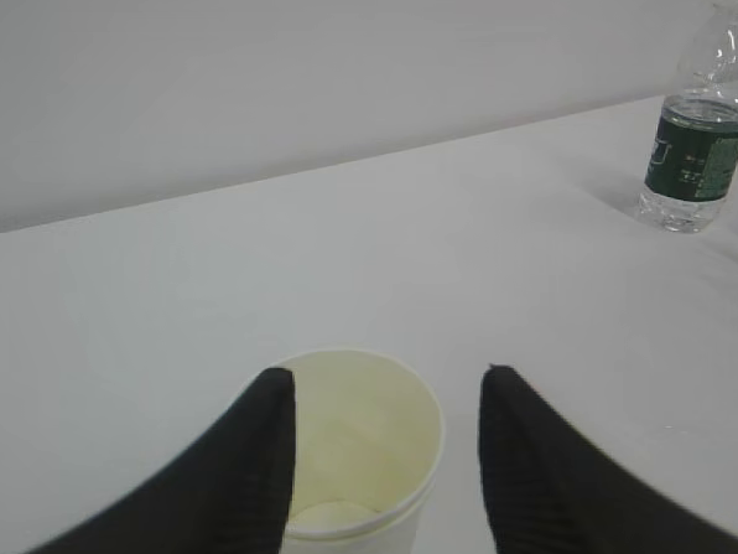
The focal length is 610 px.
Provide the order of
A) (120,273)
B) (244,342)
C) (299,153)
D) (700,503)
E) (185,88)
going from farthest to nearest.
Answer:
(299,153)
(185,88)
(120,273)
(244,342)
(700,503)

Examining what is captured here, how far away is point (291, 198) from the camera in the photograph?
489 millimetres

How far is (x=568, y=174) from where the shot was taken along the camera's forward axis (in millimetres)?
530

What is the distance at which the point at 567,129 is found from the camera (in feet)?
2.02

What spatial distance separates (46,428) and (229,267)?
149 mm

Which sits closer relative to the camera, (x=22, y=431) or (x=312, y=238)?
(x=22, y=431)

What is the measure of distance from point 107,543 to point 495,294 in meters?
0.34

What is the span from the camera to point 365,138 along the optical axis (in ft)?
1.85

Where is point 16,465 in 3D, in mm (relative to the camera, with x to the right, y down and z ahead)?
(-157, 84, 280)

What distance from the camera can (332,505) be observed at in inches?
10.36

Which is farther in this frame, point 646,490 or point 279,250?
point 279,250

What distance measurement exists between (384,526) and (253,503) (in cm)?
9.5

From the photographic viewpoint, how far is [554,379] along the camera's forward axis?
1.067 feet

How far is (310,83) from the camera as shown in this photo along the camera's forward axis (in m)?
0.51

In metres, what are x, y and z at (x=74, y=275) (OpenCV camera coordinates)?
(-0.190, -0.001, 0.399)

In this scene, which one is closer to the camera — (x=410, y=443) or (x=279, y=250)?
(x=410, y=443)

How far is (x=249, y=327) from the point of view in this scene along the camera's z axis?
0.36 m

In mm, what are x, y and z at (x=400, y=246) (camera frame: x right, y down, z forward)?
(23, -22, 432)

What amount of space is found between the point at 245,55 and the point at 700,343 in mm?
372

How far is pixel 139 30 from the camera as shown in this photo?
425 mm

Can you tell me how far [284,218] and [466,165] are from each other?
0.18 m

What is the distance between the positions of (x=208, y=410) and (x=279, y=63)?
296 millimetres

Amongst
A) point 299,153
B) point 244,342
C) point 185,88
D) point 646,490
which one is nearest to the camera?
point 646,490
